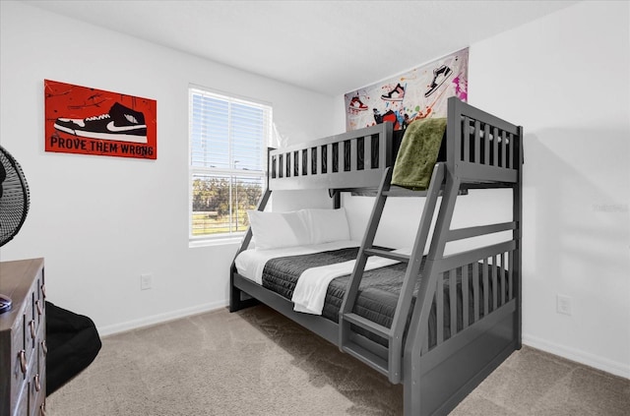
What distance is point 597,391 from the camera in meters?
1.75

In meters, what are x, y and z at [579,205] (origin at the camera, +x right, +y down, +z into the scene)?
(1.76, -0.02, 2.09)

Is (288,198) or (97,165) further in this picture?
(288,198)

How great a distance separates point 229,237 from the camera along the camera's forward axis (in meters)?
3.20

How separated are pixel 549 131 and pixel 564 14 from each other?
2.56 feet

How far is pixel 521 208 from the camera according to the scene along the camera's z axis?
7.36 ft

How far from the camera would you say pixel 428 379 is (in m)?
1.50

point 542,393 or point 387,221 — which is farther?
point 387,221

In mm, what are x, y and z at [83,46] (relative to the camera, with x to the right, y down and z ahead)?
(-1712, -1192, 2318)

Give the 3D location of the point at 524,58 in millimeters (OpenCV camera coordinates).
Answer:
(1554, -1111, 2332)

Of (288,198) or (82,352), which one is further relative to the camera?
(288,198)

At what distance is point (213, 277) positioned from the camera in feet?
9.80

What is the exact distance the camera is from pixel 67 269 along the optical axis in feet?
7.49

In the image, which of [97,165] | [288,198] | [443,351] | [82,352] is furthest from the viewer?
[288,198]

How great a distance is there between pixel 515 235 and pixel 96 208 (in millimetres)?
3116

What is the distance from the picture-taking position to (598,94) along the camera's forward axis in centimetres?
202

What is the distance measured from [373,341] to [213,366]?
1.08 meters

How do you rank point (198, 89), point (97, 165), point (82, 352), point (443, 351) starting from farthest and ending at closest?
point (198, 89), point (97, 165), point (82, 352), point (443, 351)

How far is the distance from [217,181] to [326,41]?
5.28ft

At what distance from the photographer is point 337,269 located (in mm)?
2088

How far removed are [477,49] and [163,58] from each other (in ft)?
8.61

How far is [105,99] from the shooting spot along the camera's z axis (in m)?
2.40

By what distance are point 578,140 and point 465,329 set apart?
151 cm
